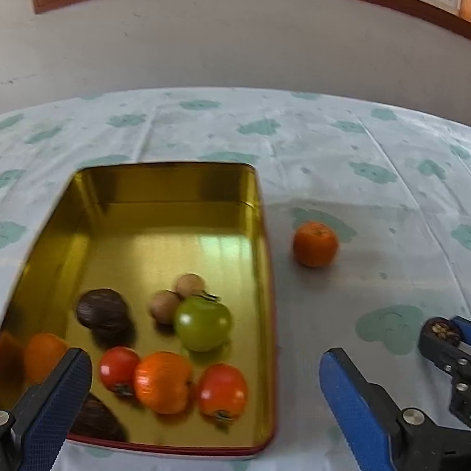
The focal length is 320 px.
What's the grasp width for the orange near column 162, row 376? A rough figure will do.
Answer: 3 centimeters
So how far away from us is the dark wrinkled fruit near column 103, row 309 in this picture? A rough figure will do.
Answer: 21 centimeters
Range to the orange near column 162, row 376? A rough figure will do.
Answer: 17 centimeters
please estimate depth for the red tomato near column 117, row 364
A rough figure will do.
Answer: 18 centimeters
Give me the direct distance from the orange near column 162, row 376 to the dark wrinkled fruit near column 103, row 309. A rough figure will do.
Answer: 7 centimeters
